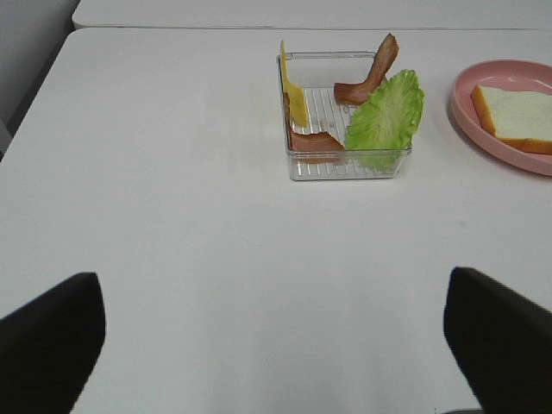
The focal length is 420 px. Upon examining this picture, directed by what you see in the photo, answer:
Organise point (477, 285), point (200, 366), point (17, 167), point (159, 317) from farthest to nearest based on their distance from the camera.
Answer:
point (17, 167), point (159, 317), point (200, 366), point (477, 285)

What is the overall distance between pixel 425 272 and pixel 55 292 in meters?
0.36

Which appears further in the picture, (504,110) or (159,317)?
(504,110)

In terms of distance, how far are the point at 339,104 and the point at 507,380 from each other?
0.50 metres

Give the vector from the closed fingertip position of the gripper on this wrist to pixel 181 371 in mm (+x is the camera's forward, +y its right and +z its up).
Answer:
(219, -73, -113)

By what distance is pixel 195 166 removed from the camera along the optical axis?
0.49 metres

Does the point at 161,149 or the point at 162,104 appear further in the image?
the point at 162,104

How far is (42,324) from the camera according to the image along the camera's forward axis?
9.1 centimetres

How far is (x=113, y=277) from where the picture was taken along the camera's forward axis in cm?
39.2

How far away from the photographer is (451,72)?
62.3cm

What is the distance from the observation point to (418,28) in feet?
2.30

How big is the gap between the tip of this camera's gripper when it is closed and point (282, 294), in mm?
272

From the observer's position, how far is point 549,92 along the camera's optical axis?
0.58m

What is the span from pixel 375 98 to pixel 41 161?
394mm

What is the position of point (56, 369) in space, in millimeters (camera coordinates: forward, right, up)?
(96, -49, -41)

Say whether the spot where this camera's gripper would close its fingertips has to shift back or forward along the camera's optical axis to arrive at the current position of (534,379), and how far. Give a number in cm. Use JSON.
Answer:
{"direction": "back", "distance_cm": 3.6}

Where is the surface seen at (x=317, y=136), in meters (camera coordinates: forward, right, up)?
(0.517, 0.053, 0.063)

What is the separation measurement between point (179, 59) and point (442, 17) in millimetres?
445

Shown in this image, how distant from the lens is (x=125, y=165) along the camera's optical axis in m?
0.48

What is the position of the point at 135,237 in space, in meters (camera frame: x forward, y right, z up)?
(0.421, -0.137, -0.049)

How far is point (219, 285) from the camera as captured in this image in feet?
1.28

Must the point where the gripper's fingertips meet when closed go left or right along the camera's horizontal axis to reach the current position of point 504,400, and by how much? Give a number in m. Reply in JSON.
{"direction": "right", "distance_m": 0.051}

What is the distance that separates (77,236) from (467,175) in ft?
1.39

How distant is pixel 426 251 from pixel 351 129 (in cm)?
17.9

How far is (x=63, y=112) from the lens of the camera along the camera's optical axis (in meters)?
0.54

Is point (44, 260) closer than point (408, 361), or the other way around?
point (408, 361)

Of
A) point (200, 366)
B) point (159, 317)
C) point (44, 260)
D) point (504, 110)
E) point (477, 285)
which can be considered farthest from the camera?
point (504, 110)
